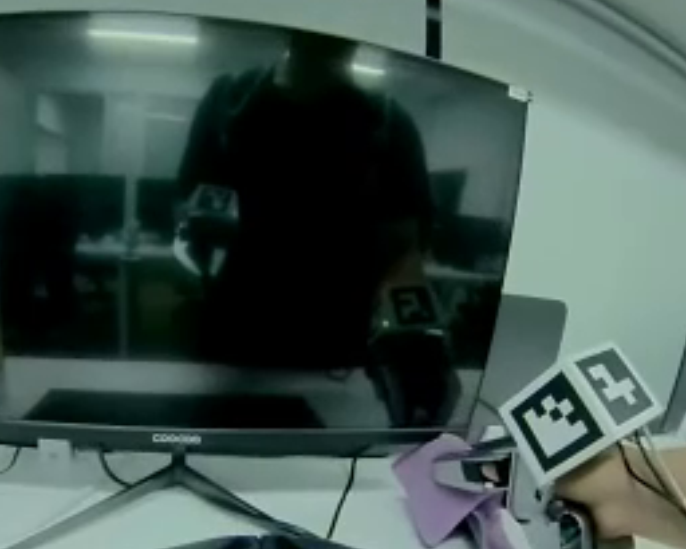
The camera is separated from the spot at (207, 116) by 30.5 cm.
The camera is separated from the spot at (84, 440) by 29.8 cm.
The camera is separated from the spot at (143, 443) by 31.8 cm.
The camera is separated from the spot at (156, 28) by 28.3 cm.
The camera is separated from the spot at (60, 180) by 27.1 cm.
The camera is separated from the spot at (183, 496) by 38.8 cm.
